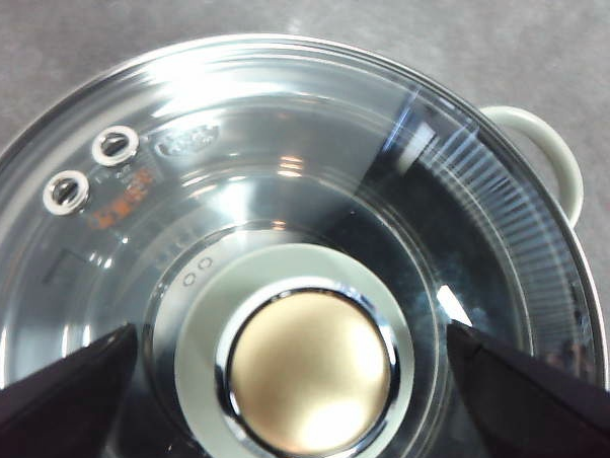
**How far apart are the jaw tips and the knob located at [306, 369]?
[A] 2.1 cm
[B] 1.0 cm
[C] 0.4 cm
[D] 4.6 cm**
A

